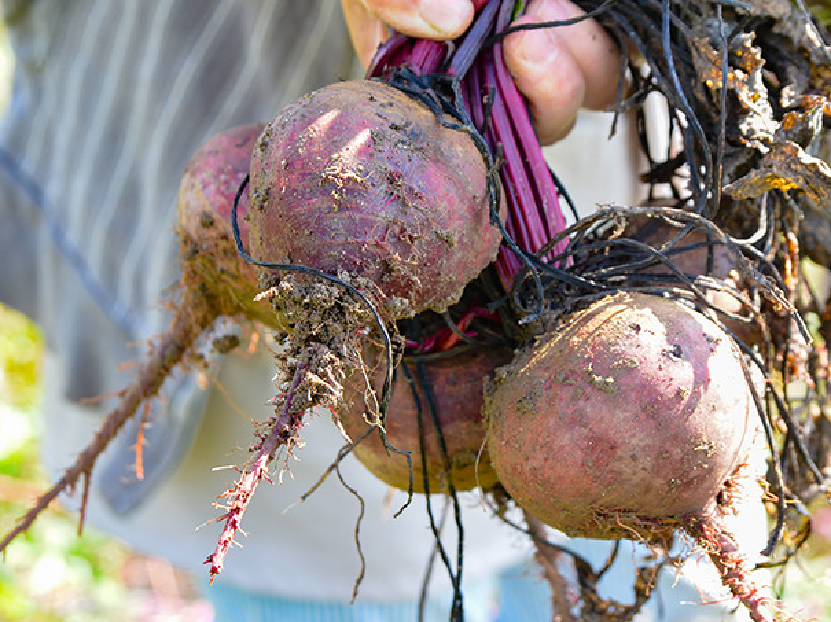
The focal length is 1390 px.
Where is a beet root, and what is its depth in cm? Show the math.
Location: (621, 416)
Edge pixels: (497, 474), (742, 364)
Size in pixels = sqrt((742 - 497)^2 + (474 - 364)^2) = 269 px
Physical size ≈ 8.0 cm
Distance from the camera = focal length * physical size / size in pixels = 1390 * 8.0 / 269 = 41.3 cm
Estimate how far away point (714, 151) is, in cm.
44.6
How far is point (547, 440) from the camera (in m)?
0.41
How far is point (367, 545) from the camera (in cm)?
61.6
